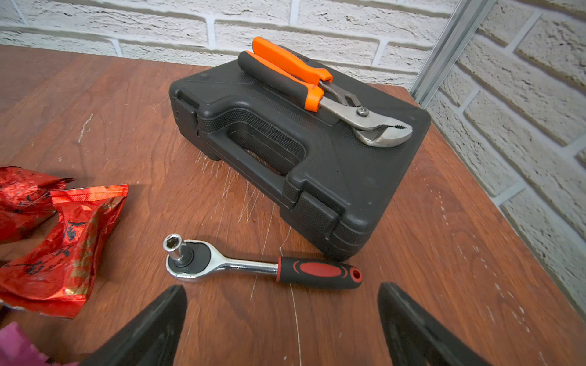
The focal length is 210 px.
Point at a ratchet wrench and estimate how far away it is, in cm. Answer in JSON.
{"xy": [194, 260], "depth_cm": 14.8}
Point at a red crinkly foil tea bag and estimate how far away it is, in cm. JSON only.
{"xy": [45, 281], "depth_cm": 13.0}
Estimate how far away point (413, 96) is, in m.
0.44
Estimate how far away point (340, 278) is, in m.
0.15
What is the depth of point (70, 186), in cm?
19.1
